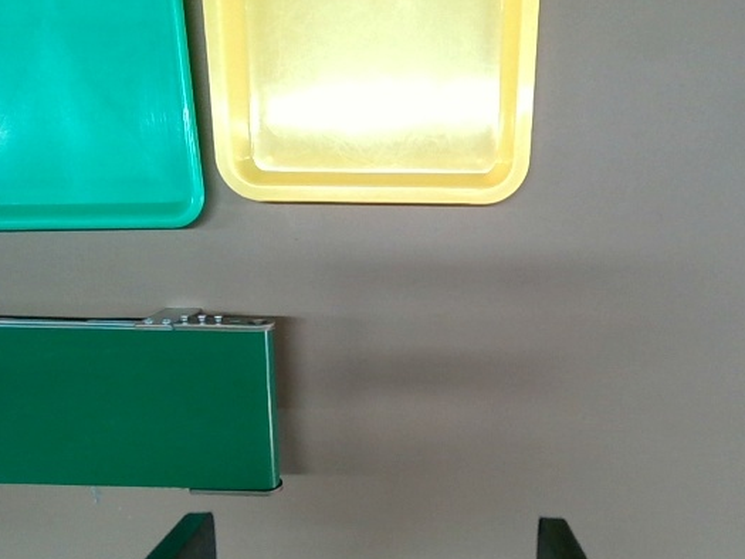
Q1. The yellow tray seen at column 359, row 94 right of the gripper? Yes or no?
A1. no

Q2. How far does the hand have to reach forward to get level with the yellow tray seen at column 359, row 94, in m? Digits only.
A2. 0.335

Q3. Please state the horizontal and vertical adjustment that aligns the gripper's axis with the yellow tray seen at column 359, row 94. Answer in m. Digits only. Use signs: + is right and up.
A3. -0.036, 0.225

